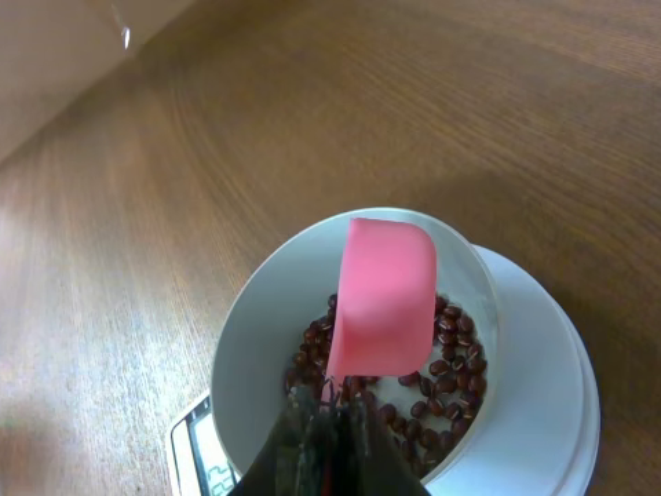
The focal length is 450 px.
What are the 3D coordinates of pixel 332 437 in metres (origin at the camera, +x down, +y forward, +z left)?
(0.033, 0.078, 0.000)

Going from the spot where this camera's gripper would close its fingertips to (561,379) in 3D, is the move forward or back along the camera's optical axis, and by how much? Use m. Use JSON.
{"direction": "forward", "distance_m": 0.073}

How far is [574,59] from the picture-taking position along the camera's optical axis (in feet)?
1.007

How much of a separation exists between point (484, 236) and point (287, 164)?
0.196m

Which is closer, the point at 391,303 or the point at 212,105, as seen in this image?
the point at 391,303

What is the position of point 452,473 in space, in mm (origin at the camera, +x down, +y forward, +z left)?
(85, 167, -46)

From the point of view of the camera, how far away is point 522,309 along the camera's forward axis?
0.612 ft

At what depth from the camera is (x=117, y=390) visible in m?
0.338

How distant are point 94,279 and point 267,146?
21.4 centimetres

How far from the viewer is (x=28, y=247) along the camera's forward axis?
55.4 cm

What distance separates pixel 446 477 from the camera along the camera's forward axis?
167mm

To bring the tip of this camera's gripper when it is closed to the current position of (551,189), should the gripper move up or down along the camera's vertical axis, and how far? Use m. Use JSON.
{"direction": "up", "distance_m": 0.069}

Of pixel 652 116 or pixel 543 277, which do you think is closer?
pixel 543 277

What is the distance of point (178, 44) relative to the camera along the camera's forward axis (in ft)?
2.329

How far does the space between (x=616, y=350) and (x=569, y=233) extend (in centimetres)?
6.8

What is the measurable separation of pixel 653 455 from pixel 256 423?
15.9 cm

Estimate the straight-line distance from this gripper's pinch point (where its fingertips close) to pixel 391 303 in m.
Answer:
0.029

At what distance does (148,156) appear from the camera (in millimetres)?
536

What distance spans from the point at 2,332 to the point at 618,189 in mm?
564

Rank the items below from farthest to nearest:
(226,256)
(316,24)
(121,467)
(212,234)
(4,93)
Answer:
(4,93), (316,24), (212,234), (226,256), (121,467)

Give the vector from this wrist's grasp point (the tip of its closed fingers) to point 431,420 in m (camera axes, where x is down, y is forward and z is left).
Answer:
(0.034, 0.082, -0.039)

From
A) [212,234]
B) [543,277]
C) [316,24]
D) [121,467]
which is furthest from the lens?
[316,24]

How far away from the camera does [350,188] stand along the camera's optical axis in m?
0.340

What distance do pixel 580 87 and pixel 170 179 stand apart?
38.7cm

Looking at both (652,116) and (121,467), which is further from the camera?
(121,467)

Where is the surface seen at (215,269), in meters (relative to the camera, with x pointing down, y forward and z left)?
(0.017, 0.363, 0.093)

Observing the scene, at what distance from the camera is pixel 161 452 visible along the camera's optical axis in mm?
287
